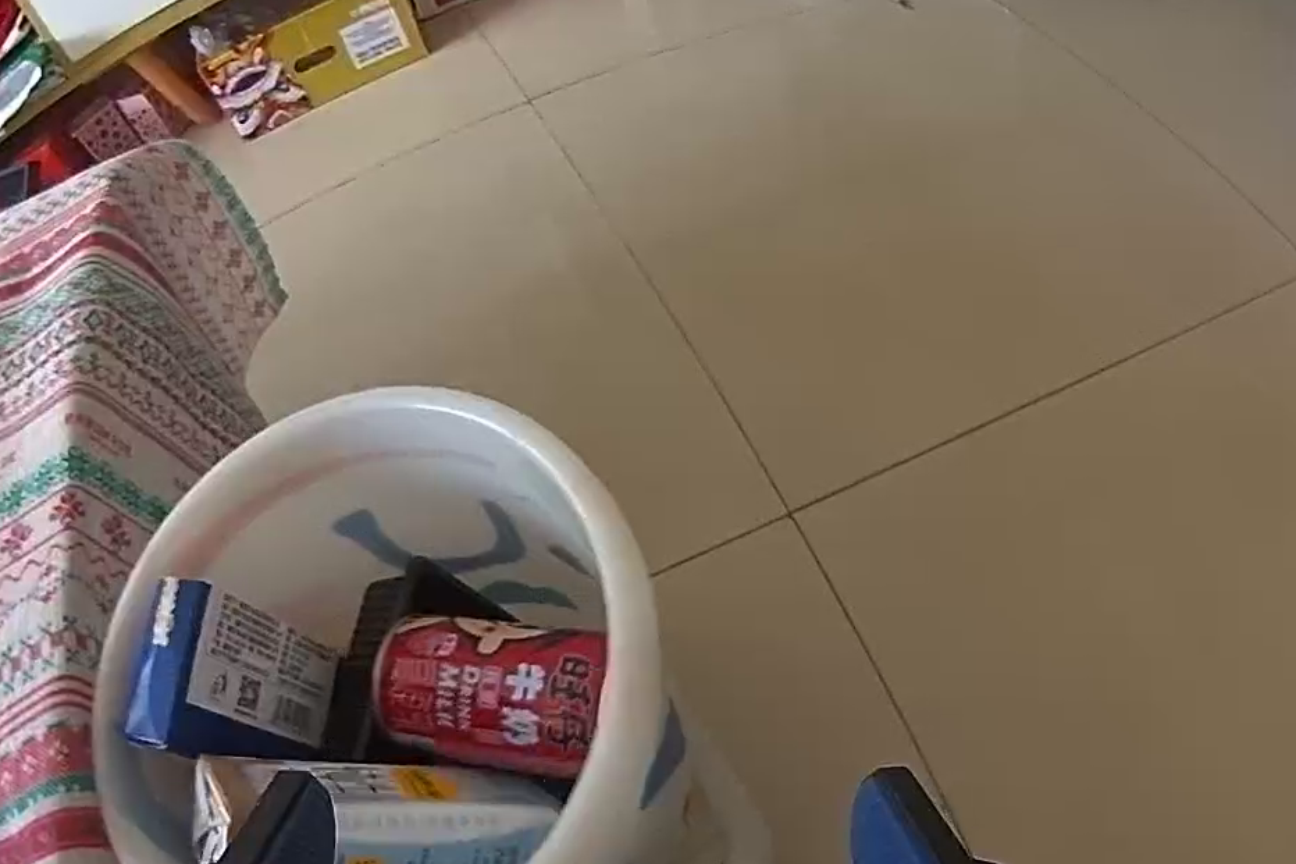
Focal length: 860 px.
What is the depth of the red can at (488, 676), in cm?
28.9
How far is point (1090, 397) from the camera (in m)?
0.55
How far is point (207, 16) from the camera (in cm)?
88.5
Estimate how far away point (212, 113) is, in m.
0.99
